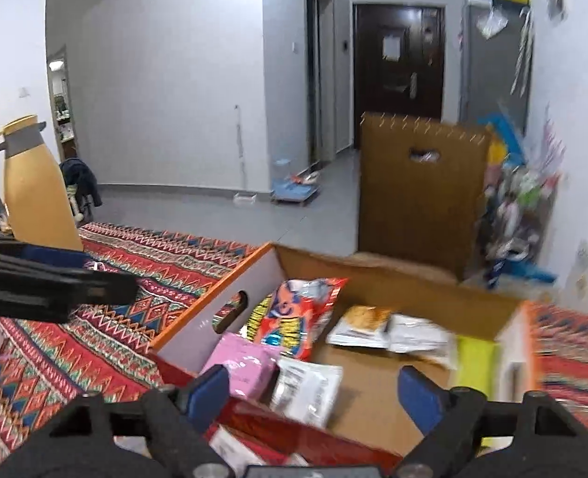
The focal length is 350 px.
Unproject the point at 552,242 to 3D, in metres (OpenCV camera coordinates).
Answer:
(1.250, -0.030, 1.352)

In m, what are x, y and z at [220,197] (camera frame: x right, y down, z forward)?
(-0.660, -0.376, 3.061)

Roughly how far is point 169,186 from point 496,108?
118.08 inches

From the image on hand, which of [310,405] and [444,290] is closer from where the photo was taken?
[310,405]

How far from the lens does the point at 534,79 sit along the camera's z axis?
1.89 m

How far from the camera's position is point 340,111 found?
4111 mm

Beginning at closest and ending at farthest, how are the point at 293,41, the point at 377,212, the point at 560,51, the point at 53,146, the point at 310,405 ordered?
1. the point at 310,405
2. the point at 377,212
3. the point at 560,51
4. the point at 53,146
5. the point at 293,41

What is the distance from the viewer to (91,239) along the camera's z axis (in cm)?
68.3

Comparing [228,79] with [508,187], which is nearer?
[508,187]

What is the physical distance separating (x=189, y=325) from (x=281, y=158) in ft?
9.01

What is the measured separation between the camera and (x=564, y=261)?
3.809 ft

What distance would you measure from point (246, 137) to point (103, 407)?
111.41 inches

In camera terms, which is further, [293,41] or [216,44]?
[293,41]

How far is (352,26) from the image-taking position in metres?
3.87

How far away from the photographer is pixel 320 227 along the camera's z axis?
95.03 inches

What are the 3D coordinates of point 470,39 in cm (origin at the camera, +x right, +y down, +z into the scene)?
(128.9, -158.8, 208.3)

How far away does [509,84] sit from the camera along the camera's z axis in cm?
209.3

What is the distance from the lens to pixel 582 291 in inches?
35.35

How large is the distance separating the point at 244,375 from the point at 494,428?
26.0cm

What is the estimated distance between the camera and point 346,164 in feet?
13.00

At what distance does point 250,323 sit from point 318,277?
11.1 cm

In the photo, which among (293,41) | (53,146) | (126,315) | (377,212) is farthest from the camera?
(293,41)

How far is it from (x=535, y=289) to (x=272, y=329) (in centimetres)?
137.2
